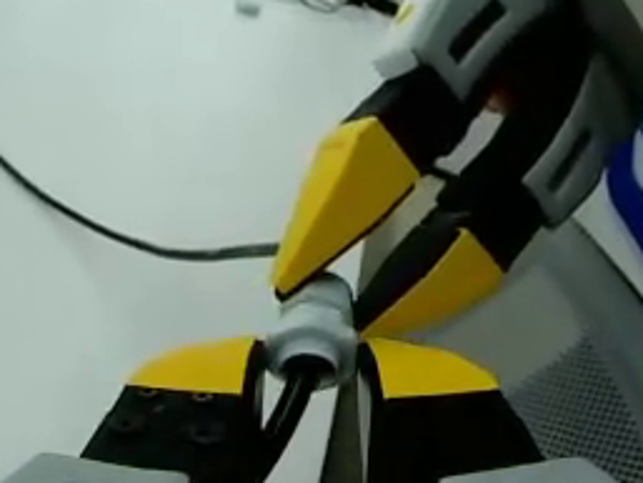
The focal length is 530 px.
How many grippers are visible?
There are two grippers.
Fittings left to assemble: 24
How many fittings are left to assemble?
There are 24 fittings left to assemble.
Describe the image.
Two grippers with yellow and black fingers meet at a small grey fitting with a black cable, above a white surface.
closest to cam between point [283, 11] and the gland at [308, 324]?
gland at [308, 324]
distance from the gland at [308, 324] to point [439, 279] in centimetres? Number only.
4.2
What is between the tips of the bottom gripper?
A grey cylindrical fitting
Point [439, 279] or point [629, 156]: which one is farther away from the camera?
point [629, 156]
